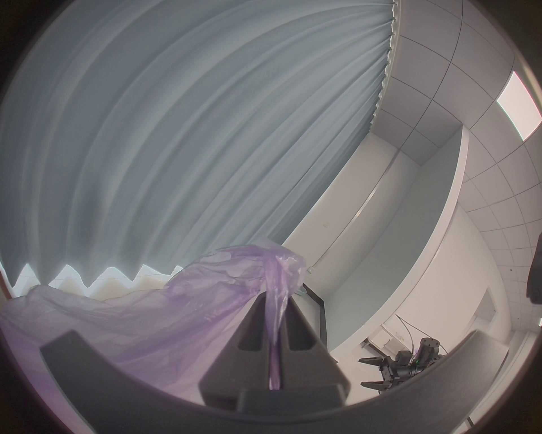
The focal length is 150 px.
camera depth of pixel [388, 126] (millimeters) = 1541
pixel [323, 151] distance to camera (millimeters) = 1152
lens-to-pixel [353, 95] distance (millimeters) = 836
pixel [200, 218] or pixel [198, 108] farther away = pixel [200, 218]
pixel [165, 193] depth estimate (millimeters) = 434
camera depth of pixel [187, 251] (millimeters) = 721
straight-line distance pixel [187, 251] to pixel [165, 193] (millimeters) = 404
